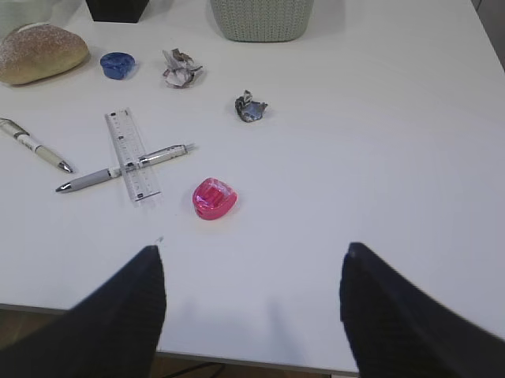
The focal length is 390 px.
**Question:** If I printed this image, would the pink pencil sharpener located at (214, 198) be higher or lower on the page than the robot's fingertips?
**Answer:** The pink pencil sharpener located at (214, 198) is higher in the image.

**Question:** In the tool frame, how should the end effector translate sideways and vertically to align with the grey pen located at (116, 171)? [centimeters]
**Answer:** Shift 13.6 centimeters left and 9.4 centimeters down.

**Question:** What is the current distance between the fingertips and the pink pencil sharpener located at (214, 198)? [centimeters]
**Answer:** I estimate 25.8 centimeters.

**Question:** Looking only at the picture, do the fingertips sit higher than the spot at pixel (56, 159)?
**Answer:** No.

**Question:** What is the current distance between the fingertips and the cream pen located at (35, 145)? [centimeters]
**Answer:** I estimate 39.9 centimeters.

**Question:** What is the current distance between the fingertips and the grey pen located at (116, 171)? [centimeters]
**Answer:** I estimate 32.3 centimeters.

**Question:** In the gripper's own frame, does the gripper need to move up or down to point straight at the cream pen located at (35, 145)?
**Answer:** You'd move down.

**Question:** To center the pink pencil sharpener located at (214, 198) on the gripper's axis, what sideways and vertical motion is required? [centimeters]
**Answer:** Shift 3.1 centimeters left and 10.4 centimeters down.

